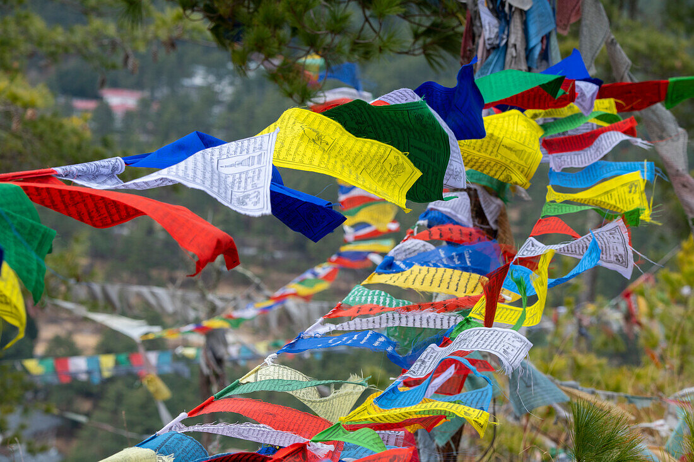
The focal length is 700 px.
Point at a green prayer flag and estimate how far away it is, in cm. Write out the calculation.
Position in the image: (278, 386)
Opposite edges: (214, 395), (364, 380)
Size in pixels = √((364 - 214)² + (395 - 380)²) = 151 px
Real size ≈ 24.0 cm
Distance = focal length × real size / size in pixels = 700 × 24.0 / 151 = 111.3 cm
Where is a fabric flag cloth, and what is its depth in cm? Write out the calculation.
Position in the image: (134, 208)
Opposite edges: (17, 183), (236, 249)
Size in pixels = √((236 - 17)² + (249 - 183)²) = 229 px
Real size ≈ 31.1 cm
Distance = focal length × real size / size in pixels = 700 × 31.1 / 229 = 95.1 cm
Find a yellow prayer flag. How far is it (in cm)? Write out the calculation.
Position in the image: (342, 154)
Opposite edges: (270, 125), (413, 184)
Size in pixels = √((413 - 270)² + (184 - 125)²) = 155 px
Real size ≈ 23.8 cm
Distance = focal length × real size / size in pixels = 700 × 23.8 / 155 = 107.5 cm
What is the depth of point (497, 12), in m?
1.645
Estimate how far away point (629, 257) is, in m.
1.291
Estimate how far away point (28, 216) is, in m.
0.908
